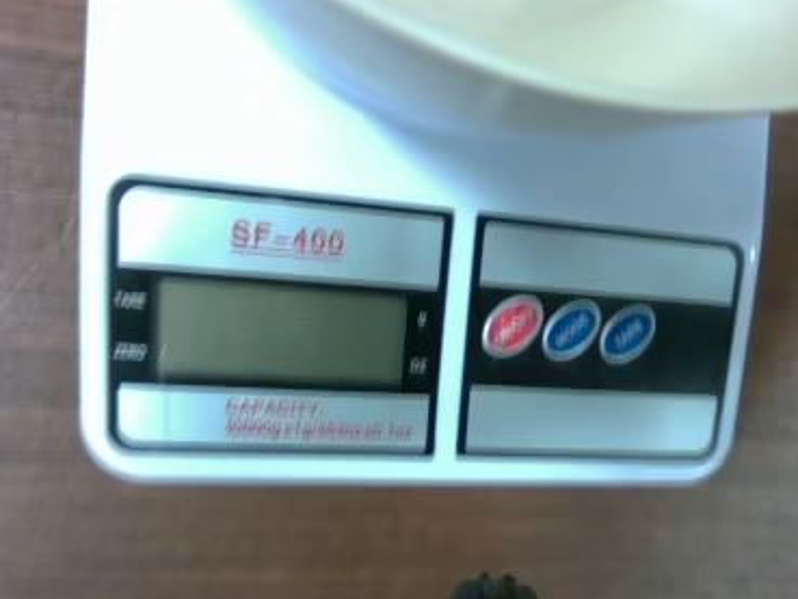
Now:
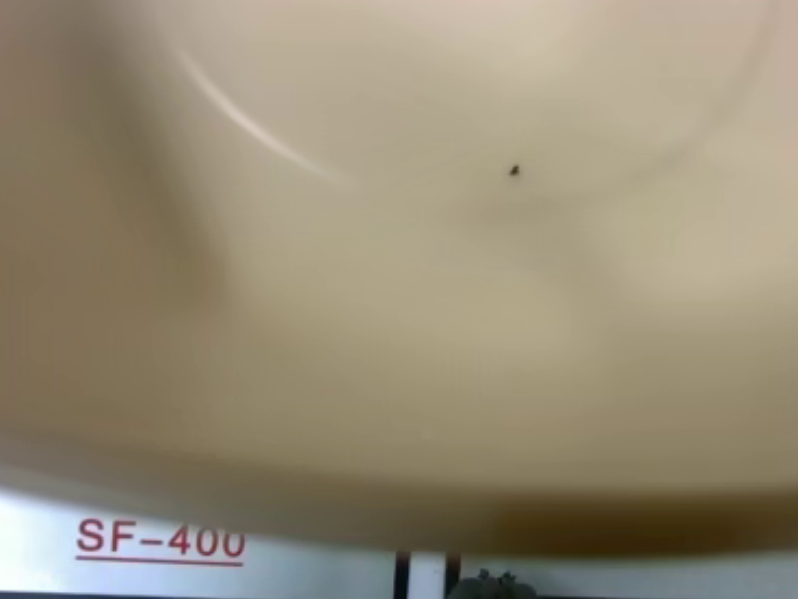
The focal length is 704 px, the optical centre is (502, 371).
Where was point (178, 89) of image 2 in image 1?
out of view
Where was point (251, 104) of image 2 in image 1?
out of view
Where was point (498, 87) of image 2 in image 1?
out of view
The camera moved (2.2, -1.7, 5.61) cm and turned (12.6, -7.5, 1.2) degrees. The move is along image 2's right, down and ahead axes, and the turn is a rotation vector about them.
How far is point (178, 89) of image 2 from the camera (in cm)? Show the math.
Same point in image 1: out of view, so can't triangulate
Depth by eye ≈ 8.8 cm
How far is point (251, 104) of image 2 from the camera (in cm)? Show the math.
Same point in image 1: out of view, so can't triangulate
Depth by eye ≈ 9.0 cm
